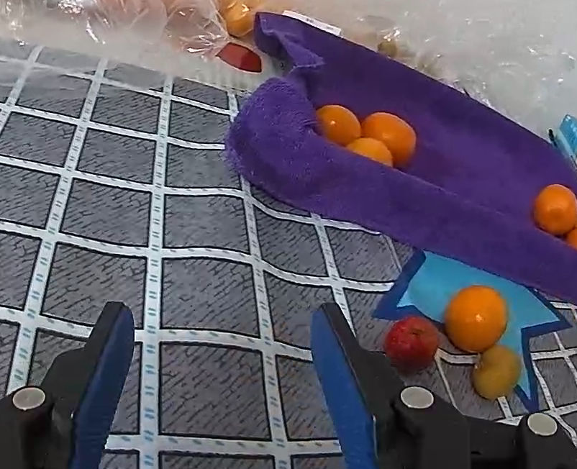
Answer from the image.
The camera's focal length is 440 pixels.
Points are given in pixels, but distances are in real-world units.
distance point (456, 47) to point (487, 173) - 18 centimeters
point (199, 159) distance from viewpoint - 22 centimeters
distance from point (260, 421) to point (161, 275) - 7 centimeters
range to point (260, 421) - 14 centimeters
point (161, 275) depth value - 16 centimeters
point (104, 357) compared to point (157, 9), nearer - Point (104, 357)
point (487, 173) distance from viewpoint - 36 centimeters
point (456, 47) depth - 45 centimeters
